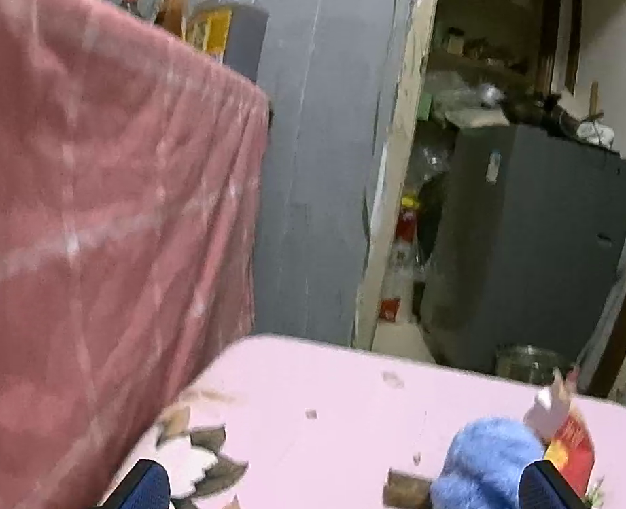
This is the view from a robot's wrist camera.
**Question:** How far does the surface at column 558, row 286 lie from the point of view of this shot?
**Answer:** 112.1 centimetres.

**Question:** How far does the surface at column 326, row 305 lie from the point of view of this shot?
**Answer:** 79.7 centimetres.

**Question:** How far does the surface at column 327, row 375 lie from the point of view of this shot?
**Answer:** 32.9 centimetres.

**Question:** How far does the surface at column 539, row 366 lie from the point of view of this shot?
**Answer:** 95.8 centimetres.

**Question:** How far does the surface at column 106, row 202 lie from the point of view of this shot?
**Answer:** 22.1 centimetres.

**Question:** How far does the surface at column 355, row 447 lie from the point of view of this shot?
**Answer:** 24.6 centimetres.

